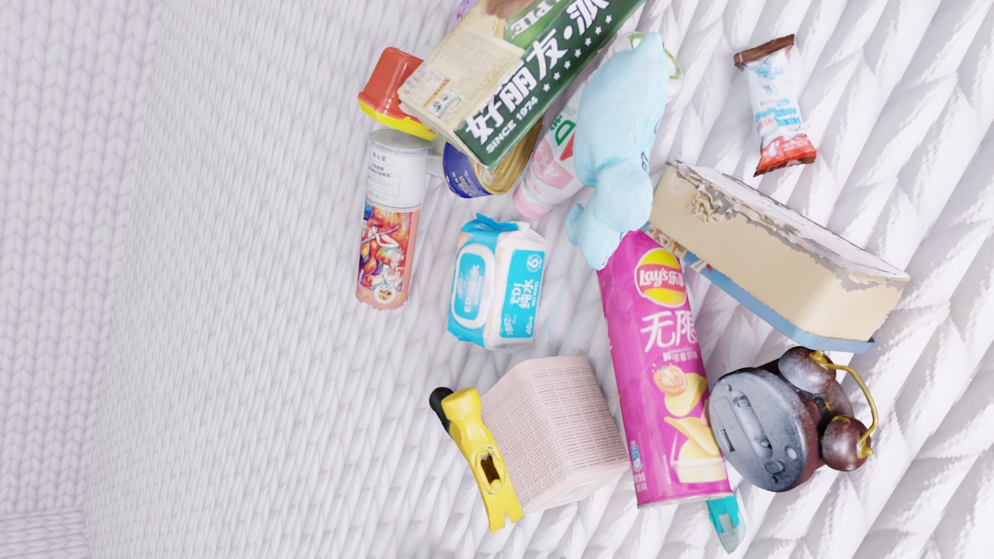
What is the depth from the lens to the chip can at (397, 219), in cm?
87.3
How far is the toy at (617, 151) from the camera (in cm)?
53.6
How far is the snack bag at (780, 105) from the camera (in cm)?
51.8
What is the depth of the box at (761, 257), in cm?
48.0
